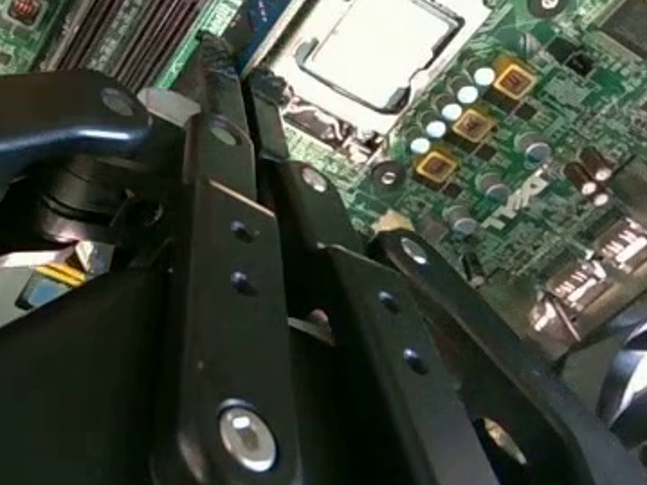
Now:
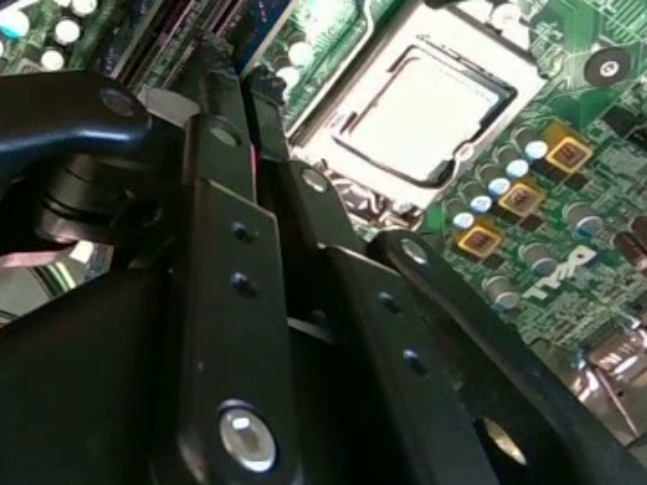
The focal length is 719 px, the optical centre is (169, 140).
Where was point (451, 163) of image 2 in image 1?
[407, 90]
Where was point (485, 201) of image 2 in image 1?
[440, 126]
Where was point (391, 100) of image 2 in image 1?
[350, 27]
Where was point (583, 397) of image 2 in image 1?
[541, 327]
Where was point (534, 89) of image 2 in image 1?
[480, 19]
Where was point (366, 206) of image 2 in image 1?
[331, 133]
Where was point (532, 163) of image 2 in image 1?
[482, 91]
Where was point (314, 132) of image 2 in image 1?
[280, 59]
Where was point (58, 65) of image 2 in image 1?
out of view
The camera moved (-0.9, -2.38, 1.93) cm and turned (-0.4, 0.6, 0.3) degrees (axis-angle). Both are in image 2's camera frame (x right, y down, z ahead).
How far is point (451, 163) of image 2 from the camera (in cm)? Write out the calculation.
Same point in image 1: (407, 90)
Lens distortion: small
Without the rotation = (407, 90) rotated by (0.4, -0.6, -0.3) degrees = (399, 84)
Parallax in y = 84 - 163 = -79 px
Pixels from centre = 84 - 140 = -56 px
Depth = (focal length * move down - pixels from centre * move ahead) / parallax = (719 * (-2.38) - (-56) * 1.93) / (-79) = (-1711.22 - (-108.08)) / (-79) = -1603.14 / (-79) = 20.3 cm
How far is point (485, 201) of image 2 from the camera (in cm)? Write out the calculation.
Same point in image 1: (440, 126)
Lens distortion: small
Without the rotation = (440, 126) rotated by (0.4, -0.6, -0.3) degrees = (431, 120)
Parallax in y = 120 - 201 = -81 px
Pixels from centre = 120 - 140 = -20 px
Depth = (focal length * move down - pixels from centre * move ahead) / parallax = (719 * (-2.38) - (-20) * 1.93) / (-81) = (-1711.22 - (-38.6)) / (-81) = -1672.62 / (-81) = 20.6 cm
